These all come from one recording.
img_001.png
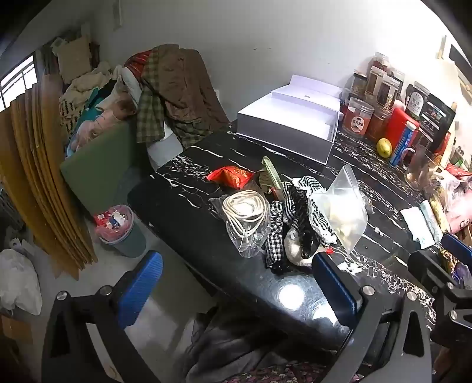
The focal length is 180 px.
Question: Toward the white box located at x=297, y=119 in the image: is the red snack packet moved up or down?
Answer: Up

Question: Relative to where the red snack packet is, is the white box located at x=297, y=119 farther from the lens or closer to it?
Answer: Farther

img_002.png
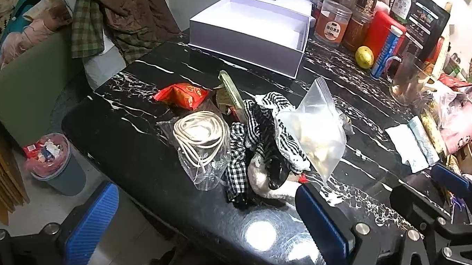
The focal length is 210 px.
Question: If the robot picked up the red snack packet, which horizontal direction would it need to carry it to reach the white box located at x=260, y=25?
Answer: Right

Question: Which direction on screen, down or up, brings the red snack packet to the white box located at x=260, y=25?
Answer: Up

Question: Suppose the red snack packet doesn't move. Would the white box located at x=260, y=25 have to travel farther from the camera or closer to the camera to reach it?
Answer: Closer

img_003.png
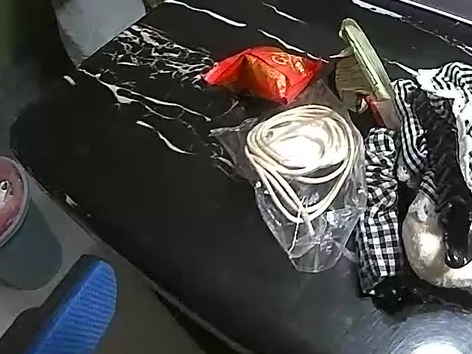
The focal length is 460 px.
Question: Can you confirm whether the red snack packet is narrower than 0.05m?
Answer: Yes

